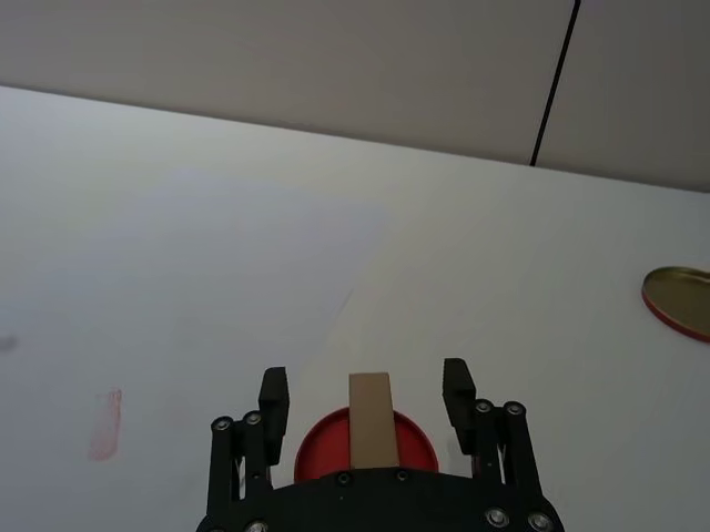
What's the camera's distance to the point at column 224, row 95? around 490 millimeters
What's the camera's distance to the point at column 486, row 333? around 275 millimeters
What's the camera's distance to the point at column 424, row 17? around 374 millimeters
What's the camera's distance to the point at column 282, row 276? around 313 millimeters
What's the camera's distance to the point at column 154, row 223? around 357 millimeters
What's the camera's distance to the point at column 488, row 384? around 249 millimeters
